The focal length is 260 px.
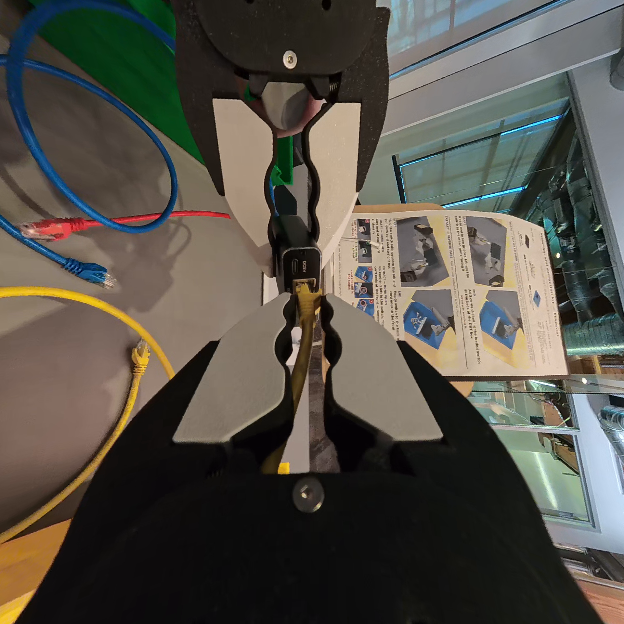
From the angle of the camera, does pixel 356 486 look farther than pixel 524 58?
No

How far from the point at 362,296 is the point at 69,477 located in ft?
1.299

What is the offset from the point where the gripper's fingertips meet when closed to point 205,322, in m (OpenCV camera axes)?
(-0.148, 0.022, 0.222)

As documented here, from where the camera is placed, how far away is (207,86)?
11.4 centimetres

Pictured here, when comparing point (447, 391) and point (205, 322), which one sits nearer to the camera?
point (447, 391)

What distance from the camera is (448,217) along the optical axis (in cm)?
45.5

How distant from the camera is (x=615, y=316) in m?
2.820

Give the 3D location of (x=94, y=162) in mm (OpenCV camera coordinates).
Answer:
(-214, -147, 258)

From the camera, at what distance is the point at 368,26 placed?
0.361ft

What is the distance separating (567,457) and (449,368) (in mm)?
4658

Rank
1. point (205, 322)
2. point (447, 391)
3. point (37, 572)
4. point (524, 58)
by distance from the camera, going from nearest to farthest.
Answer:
point (447, 391) → point (37, 572) → point (205, 322) → point (524, 58)

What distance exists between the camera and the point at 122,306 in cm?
26.9

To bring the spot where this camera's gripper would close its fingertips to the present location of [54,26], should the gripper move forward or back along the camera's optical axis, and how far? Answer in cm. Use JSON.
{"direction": "forward", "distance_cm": 7.5}

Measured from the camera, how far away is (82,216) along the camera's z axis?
0.804 feet

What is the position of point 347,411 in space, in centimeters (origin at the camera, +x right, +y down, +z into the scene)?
(1.0, 2.7, 7.0)

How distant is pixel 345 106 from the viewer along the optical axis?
12.7 cm

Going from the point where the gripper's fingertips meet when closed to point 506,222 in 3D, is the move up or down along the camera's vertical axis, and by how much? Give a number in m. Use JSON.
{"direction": "up", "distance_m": 0.152}

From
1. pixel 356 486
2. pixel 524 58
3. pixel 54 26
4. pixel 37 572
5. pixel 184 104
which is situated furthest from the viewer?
pixel 524 58

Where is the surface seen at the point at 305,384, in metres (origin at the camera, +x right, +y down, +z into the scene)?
(-0.014, 0.174, 0.627)

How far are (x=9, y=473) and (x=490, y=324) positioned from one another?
1.849 ft

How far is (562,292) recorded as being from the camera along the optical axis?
4.062m

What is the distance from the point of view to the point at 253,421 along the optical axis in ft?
0.221

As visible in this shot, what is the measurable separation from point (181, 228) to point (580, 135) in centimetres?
357.4

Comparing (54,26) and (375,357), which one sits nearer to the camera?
(375,357)

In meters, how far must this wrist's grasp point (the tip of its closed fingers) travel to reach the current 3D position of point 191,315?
0.256

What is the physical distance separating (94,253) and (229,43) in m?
0.233

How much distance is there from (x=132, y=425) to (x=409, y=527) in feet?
0.220
